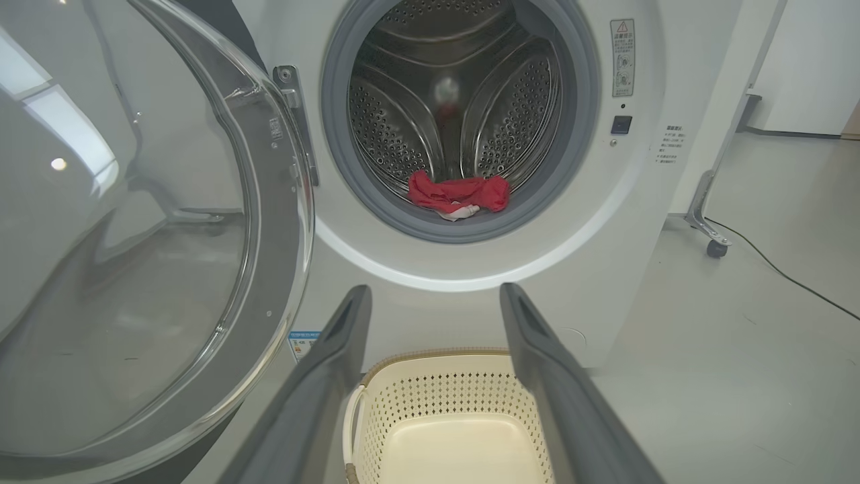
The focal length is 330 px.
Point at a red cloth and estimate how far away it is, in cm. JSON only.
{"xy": [479, 192], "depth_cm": 49.2}
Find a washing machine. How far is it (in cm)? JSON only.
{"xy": [237, 118], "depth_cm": 24.1}
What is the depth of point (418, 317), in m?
0.500
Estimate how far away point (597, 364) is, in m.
0.563
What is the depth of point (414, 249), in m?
0.464
